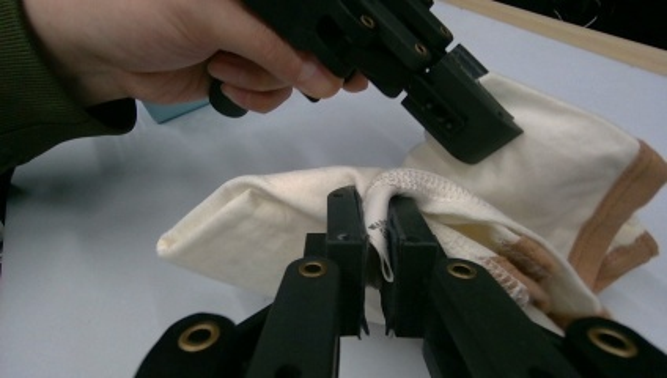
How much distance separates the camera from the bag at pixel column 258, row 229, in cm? Looks like 10.7 cm.
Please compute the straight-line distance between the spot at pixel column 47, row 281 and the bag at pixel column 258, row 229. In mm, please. It's about 189 mm.
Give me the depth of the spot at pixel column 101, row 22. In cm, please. Roughly 13.7 cm.
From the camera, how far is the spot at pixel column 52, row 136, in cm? Maybe 17.7 cm.
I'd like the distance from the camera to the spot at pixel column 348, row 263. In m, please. It's roughly 0.075 m from the lens.
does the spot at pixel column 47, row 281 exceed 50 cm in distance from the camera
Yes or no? No
